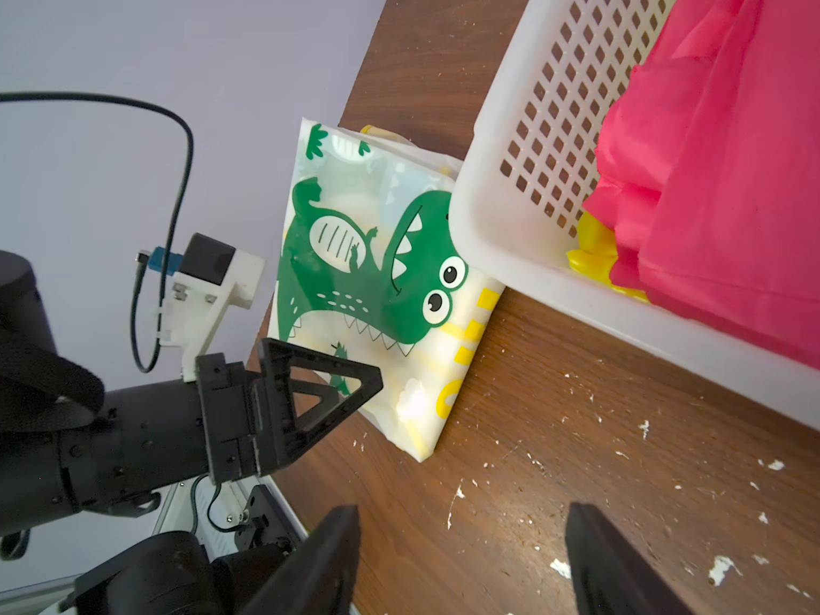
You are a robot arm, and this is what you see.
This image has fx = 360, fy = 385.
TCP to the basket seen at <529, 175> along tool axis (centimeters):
16
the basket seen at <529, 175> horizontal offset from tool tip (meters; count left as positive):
-0.04
